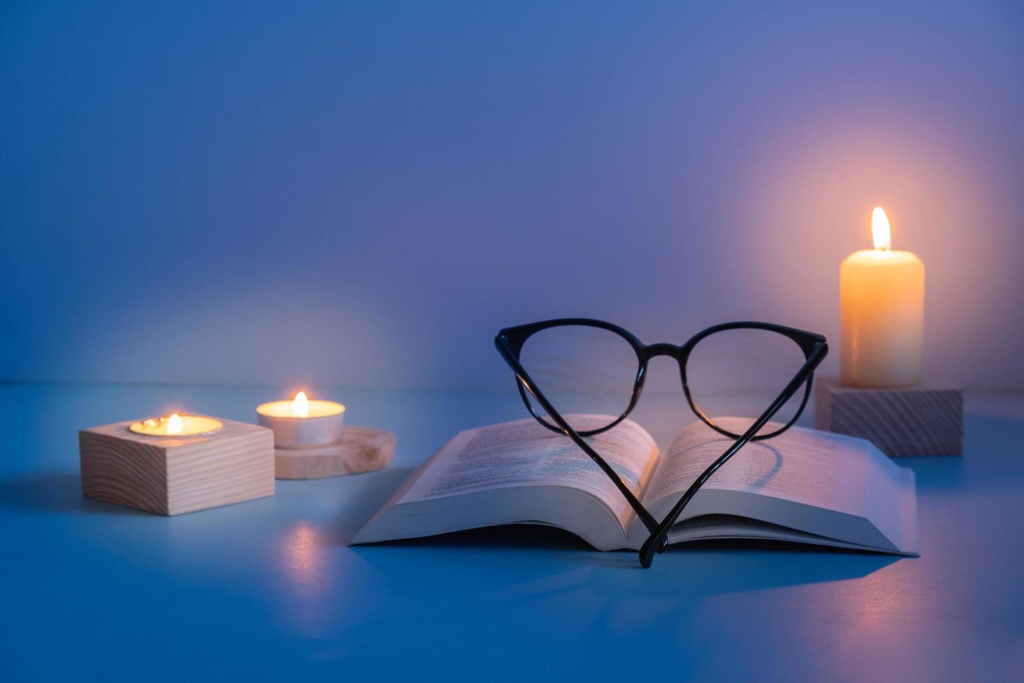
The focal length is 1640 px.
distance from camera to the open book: 57.1cm
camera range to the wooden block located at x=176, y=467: 62.1cm
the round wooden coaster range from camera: 68.3cm
